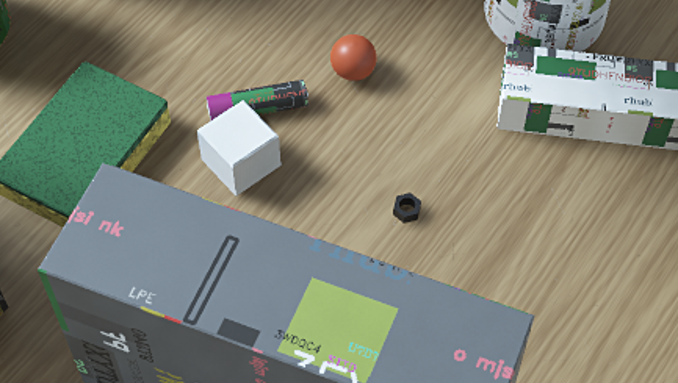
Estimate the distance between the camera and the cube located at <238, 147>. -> 816 millimetres
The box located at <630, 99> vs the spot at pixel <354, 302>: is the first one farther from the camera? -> yes
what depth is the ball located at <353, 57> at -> 863 millimetres
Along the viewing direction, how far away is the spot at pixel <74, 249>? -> 508 millimetres
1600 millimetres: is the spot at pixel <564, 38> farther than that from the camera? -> no
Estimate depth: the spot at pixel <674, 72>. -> 847 millimetres
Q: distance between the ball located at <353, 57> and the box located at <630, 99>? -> 183 millimetres
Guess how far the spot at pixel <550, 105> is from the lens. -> 836 millimetres
